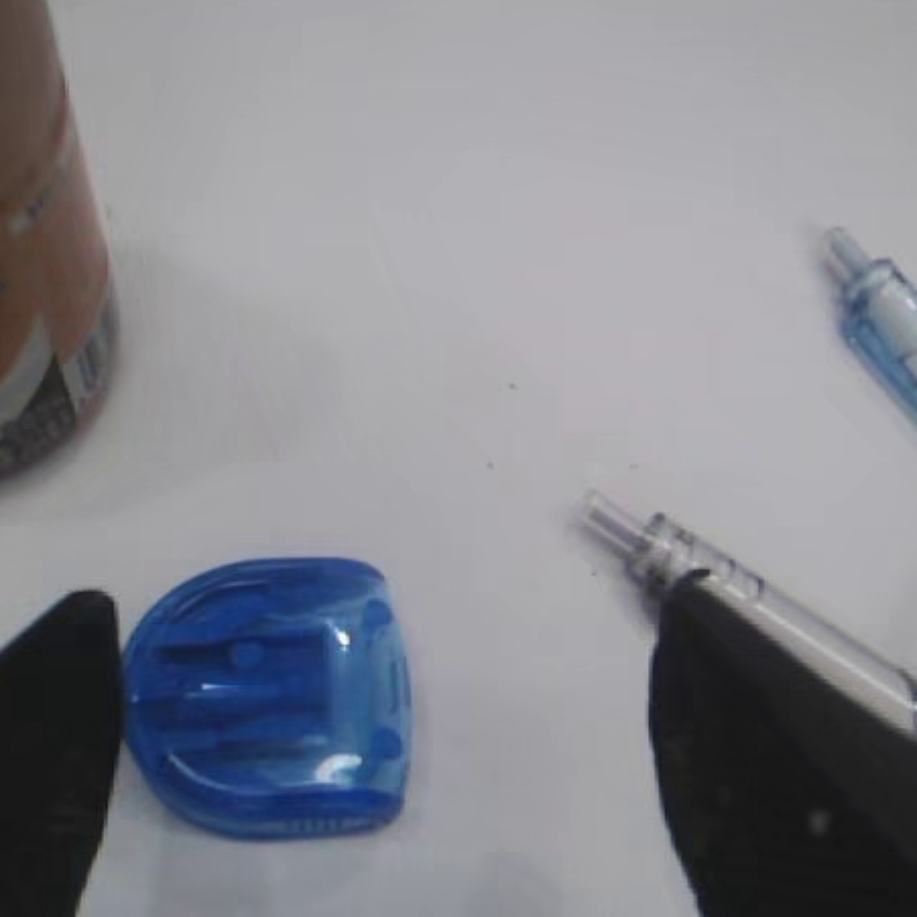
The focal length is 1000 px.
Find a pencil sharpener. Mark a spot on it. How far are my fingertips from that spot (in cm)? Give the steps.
Where the fingertips would meet: at (387, 658), depth ≈ 12.0 cm
Pencil sharpener: at (267, 694), depth ≈ 13.8 cm
Forward = object depth - fingertip depth = 13.8 - 12.0 = 1.8 cm
Right of the fingertips ≈ -1.6 cm
Down from the fingertips ≈ 1.0 cm
Distance = sqrt(forward^2 + right^2 + down^2) = sqrt(1.8^2 + (-1.6)^2 + 1.0^2) = 2.6 cm
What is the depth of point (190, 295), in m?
0.193
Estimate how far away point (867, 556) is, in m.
0.175
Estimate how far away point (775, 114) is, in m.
0.232
